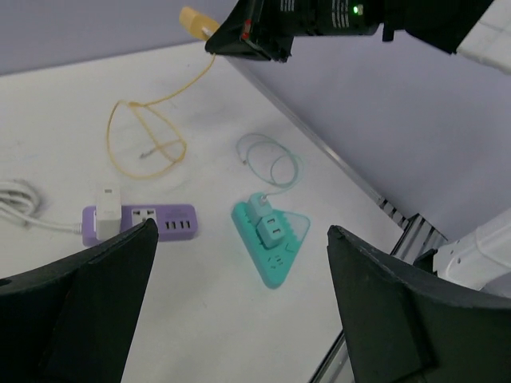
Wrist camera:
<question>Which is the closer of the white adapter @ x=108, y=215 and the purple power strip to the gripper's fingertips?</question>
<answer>white adapter</answer>
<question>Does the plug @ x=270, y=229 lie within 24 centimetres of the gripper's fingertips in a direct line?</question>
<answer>No</answer>
